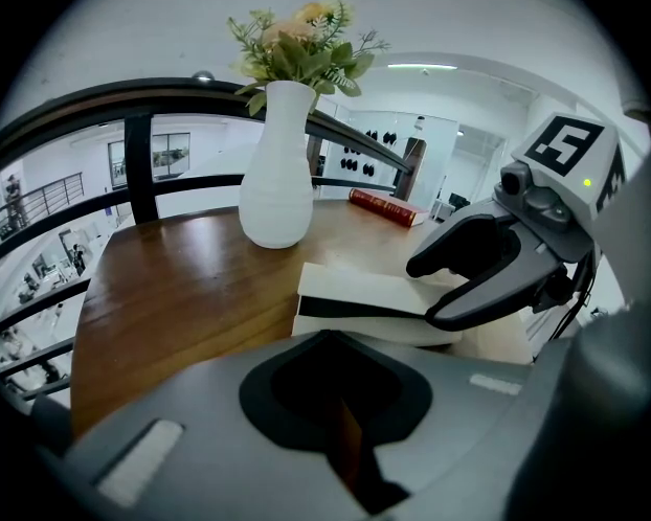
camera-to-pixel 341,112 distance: 291.7 cm.
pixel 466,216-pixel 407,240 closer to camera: Pixel 466,216.
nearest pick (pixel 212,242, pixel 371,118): Pixel 212,242.
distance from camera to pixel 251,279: 15.6 cm.
